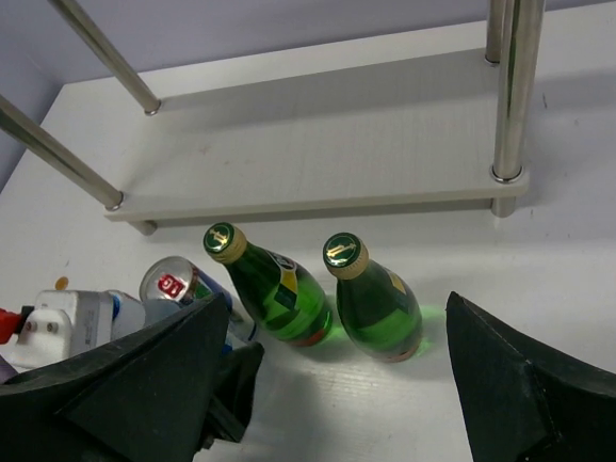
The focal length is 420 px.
teleop here, will the green bottle seen at (285, 301) fit between the pads at 4 centimetres open? Return a boolean. -> False
Which is closer to the camera if you compare the metal leg seen at (522, 26) and the green bottle seen at (285, 301)? -> The metal leg.
What's the spatial distance between the green bottle seen at (285, 301) and the metal leg seen at (522, 26)? -> 25.9 centimetres.
